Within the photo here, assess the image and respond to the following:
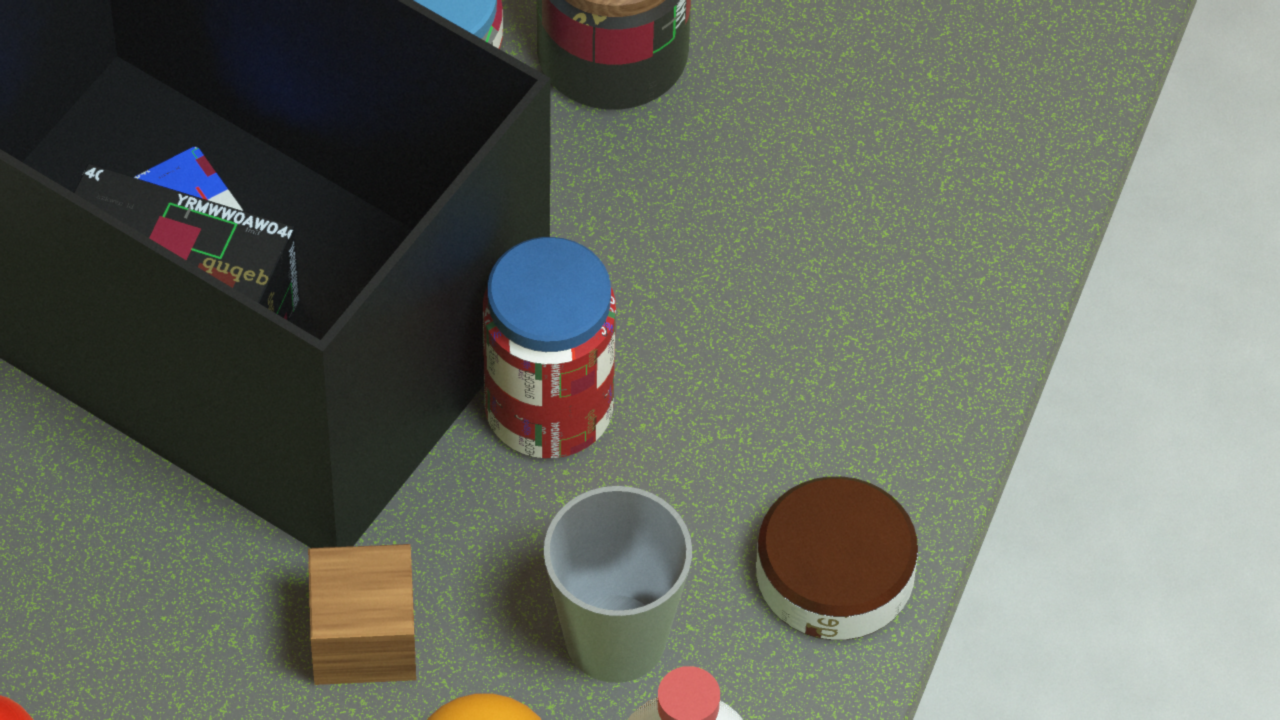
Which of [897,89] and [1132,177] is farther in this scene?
[1132,177]

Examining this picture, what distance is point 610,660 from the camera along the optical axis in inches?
101.72

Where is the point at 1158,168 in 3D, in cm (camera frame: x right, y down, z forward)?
(37.4, -13.8, 357.1)

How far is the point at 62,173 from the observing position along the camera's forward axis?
2770 mm

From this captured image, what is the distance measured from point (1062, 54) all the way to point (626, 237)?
280 mm

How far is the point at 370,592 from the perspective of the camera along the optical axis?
2.58 metres

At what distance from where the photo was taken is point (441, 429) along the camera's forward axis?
2.68 meters

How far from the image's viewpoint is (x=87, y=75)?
279.0 centimetres

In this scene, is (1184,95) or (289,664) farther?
(1184,95)

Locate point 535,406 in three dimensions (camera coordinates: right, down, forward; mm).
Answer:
(-56, 25, 2631)

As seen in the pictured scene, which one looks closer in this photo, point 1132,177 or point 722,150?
point 722,150

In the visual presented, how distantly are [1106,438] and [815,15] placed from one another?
2.302 feet

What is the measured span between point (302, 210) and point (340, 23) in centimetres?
16.7

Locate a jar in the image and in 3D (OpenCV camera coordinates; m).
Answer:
(549, 347), at (-0.047, -0.007, 2.584)

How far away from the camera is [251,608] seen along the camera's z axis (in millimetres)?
2633

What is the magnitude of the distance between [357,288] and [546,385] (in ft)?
0.56

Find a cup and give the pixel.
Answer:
[617, 579]

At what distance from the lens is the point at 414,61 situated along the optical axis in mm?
2609

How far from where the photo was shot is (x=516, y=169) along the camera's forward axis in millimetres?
2573
